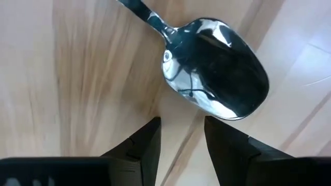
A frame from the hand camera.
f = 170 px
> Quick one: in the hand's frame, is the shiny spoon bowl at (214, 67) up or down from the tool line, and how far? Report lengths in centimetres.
up 3.8
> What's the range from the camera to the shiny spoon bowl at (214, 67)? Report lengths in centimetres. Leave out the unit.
8.9
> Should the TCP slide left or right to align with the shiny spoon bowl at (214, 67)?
right
